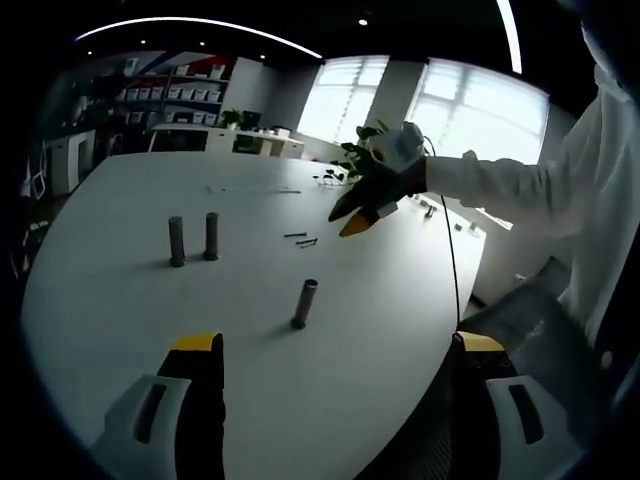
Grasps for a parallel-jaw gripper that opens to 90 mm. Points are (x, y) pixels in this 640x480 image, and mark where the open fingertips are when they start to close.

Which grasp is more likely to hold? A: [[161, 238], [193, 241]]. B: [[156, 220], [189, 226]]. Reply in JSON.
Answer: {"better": "A", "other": "misses"}

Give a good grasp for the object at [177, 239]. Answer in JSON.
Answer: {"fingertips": [[162, 242], [191, 239]]}

